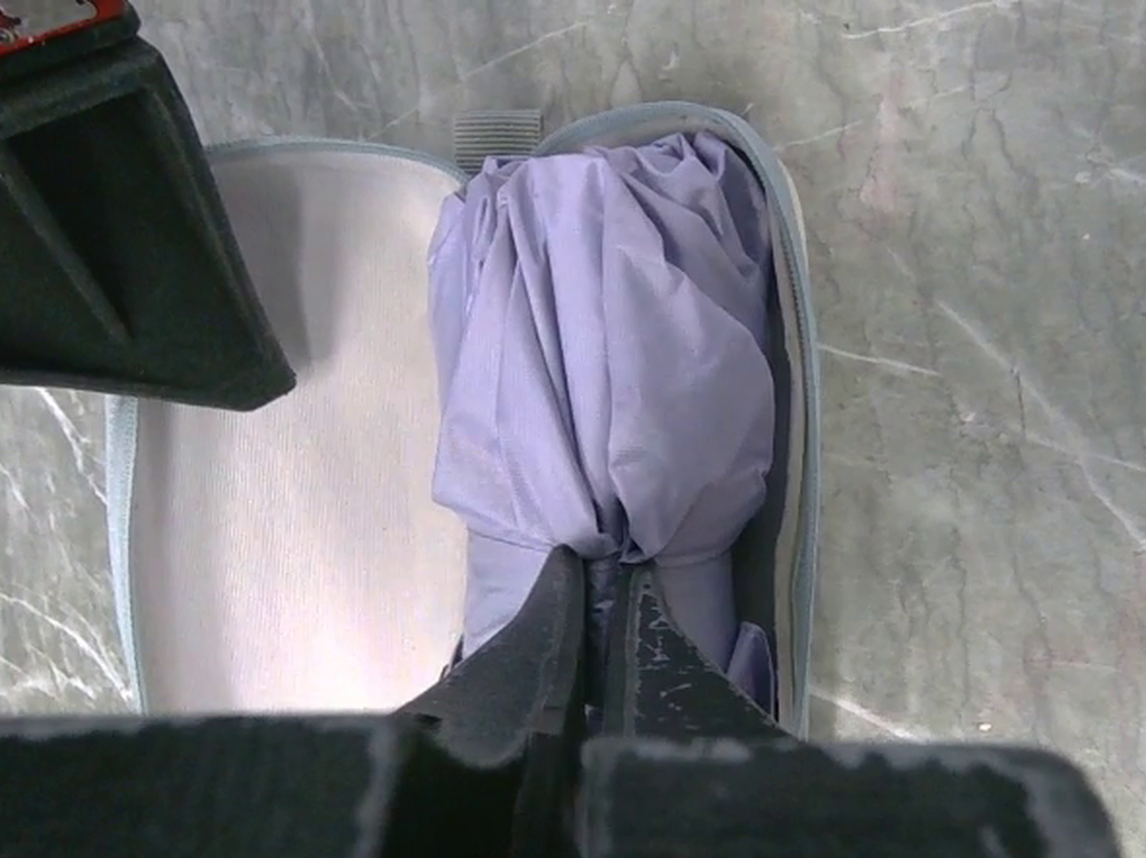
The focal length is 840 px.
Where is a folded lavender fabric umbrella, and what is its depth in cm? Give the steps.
Pixel: (605, 330)
Edge pixels: (591, 148), (609, 555)
Apparent size = sqrt((609 - 591)**2 + (555 - 148)**2) = 407 px
Actual size ~ 7.0 cm
Depth = focal length * actual size / apparent size = 840 * 7.0 / 407 = 14.4 cm
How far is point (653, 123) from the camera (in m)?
0.190
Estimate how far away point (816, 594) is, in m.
0.193
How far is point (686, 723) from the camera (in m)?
0.077
